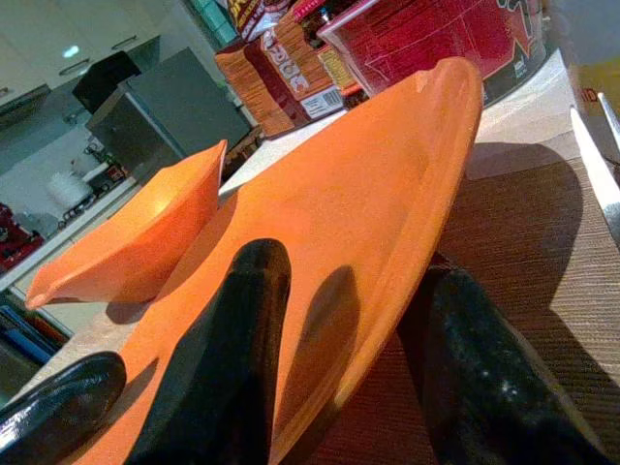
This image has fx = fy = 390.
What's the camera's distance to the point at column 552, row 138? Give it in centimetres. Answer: 15.7 centimetres
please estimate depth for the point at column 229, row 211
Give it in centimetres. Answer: 27.7 centimetres
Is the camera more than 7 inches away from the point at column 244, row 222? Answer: yes
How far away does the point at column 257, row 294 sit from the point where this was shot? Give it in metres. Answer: 0.071 metres
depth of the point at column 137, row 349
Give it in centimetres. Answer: 23.7 centimetres
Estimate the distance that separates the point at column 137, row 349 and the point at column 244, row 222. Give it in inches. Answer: 4.0 inches
